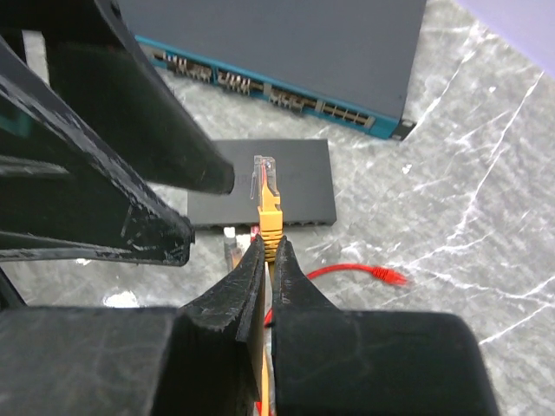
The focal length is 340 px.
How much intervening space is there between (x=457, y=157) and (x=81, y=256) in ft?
1.48

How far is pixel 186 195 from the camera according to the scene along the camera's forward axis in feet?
1.27

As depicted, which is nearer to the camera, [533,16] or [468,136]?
[468,136]

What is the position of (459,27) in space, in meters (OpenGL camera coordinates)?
(0.267, 0.272, -0.513)

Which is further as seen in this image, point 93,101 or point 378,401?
point 93,101

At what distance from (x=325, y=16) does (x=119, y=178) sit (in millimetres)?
437

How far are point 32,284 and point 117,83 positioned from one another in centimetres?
31.2

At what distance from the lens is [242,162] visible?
14.94 inches

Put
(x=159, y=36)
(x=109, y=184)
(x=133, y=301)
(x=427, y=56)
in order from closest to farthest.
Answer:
(x=109, y=184)
(x=133, y=301)
(x=159, y=36)
(x=427, y=56)

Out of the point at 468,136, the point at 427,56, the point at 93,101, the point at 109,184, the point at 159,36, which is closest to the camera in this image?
the point at 109,184

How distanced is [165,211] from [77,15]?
87 mm

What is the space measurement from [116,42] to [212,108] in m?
0.31

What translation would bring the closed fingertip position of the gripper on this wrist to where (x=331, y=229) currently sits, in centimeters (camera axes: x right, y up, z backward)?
(6.0, -0.8, -24.1)

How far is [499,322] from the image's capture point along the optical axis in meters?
0.37

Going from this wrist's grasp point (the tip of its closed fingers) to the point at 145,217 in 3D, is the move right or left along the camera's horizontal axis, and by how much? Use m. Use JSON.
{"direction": "left", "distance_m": 0.031}

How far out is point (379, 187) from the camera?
0.41 metres

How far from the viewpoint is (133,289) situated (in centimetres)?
34.9

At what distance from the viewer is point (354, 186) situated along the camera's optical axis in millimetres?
410

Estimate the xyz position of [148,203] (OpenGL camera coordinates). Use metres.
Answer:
(-0.035, 0.001, -0.089)

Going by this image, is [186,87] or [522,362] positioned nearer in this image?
[522,362]

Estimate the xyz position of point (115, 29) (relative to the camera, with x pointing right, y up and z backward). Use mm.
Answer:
(-62, 66, -125)

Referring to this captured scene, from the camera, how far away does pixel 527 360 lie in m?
0.36

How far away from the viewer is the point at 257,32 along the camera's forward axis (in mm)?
420

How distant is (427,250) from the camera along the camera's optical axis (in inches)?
15.46

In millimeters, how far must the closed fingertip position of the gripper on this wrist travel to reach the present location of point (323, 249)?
240

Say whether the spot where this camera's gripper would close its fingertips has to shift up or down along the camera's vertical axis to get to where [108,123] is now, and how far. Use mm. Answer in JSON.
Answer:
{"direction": "up", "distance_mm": 52}

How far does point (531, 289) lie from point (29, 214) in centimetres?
47.2
